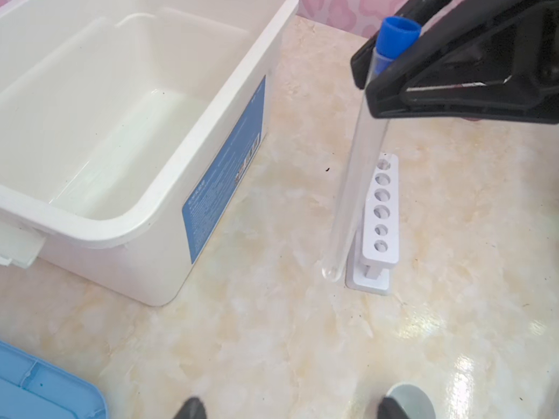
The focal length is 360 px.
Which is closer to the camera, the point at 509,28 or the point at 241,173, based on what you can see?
the point at 509,28

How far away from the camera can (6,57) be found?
33.6 centimetres

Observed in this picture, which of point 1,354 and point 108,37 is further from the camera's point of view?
point 108,37

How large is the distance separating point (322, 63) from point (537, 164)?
1.170ft

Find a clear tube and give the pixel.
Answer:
(361, 151)

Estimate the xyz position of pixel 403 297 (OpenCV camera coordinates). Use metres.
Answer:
(0.134, 0.088, 0.384)

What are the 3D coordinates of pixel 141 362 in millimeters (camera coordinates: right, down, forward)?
(-127, 132, 335)

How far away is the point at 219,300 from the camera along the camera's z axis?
0.372 meters

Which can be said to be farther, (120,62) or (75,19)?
(120,62)

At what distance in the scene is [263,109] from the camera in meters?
0.428

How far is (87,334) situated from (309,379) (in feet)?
0.699

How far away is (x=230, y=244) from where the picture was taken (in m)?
0.408

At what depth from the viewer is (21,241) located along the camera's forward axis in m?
0.234

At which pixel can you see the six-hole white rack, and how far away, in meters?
[380, 213], 0.390 meters

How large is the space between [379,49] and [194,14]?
367 millimetres

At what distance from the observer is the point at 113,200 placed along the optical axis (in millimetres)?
427

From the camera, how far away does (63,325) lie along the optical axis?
35.0 centimetres

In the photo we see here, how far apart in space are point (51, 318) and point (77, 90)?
23.2 cm

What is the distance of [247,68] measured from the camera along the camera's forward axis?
0.302m
